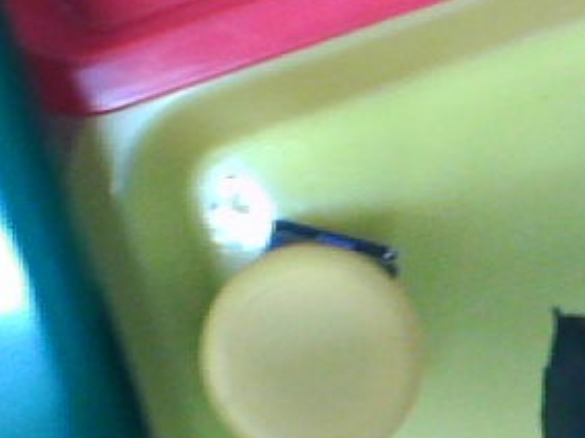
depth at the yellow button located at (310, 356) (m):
0.177
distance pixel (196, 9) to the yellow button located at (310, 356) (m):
0.092
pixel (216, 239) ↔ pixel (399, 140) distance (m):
0.051
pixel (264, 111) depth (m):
0.239
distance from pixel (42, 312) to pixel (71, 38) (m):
0.078
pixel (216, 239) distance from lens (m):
0.252
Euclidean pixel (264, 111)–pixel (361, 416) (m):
0.087
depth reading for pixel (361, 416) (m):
0.178
